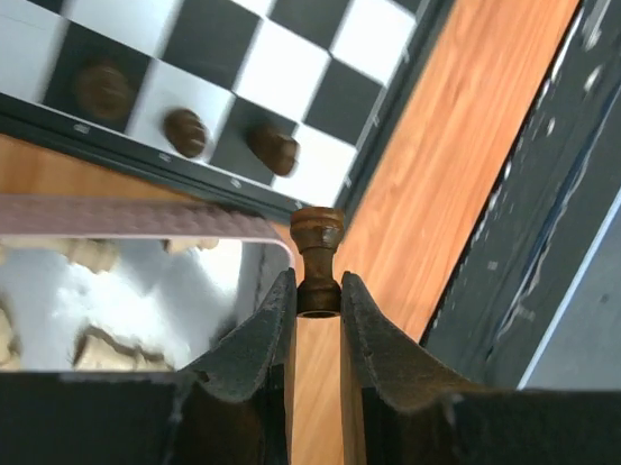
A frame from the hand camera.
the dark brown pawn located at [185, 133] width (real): 1.6 cm
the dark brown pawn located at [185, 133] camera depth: 19.9 cm
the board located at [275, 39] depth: 21.9 cm
